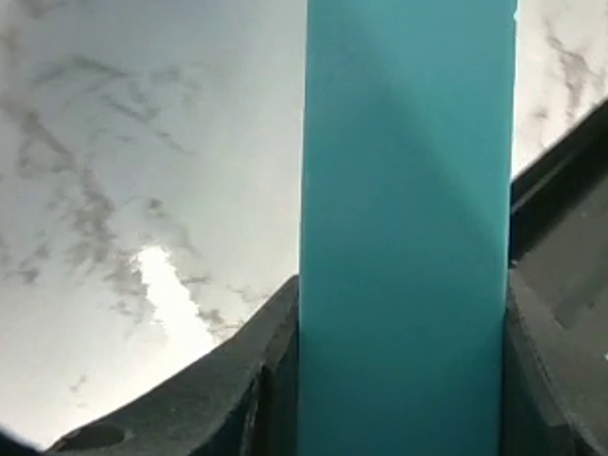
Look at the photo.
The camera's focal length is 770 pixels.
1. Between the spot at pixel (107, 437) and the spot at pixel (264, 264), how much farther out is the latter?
12.3 cm
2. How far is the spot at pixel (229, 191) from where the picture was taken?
18.4 cm
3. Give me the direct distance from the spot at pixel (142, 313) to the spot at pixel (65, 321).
1.8 cm
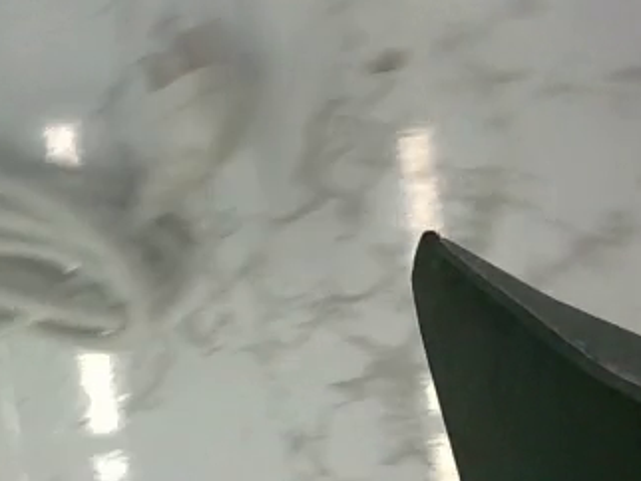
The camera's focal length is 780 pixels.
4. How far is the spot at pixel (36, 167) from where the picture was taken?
28.0 cm
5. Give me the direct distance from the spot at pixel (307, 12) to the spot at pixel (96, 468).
19.1 cm
